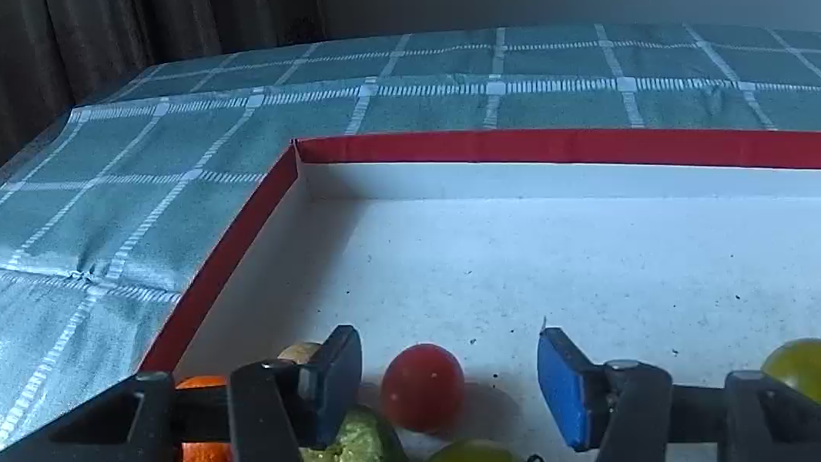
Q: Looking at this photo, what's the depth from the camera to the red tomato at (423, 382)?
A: ~16.2 cm
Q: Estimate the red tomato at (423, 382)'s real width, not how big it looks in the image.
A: ~2.4 cm
